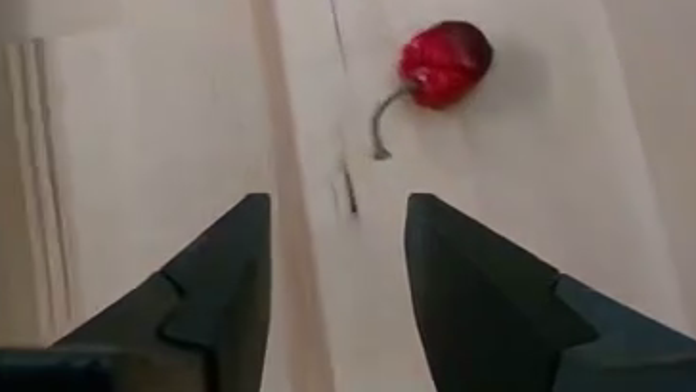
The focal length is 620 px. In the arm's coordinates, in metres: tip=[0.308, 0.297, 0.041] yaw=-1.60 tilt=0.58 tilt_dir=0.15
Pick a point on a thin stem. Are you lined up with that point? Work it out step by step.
Thin stem: pixel (381, 123)
Spot straight below the gripper: (356, 235)
Gap right in the image ≈ 0.007 m
Gap up in the image ≈ 0.028 m
Image right, in the arm's axes = (cos(yaw), sin(yaw)) = (cos(-1.60), sin(-1.60)) = (-0.029, -1.000)
Image up, in the arm's axes = (-sin(yaw), cos(yaw)) = (1.000, -0.029)
Move = gap right × image right + gap up × image up = 0.007 × (-0.029, -1.000) + 0.028 × (1.000, -0.029) = (0.028, -0.008) m
Goal = tip + move = (0.308, 0.297) + (0.028, -0.008) = (0.336, 0.289) m
Length of the move = √(0.028² + (-0.008)²) = 0.029 m
Lined up (within 0.02 m)? 0.029 ≥ 0.02, so no
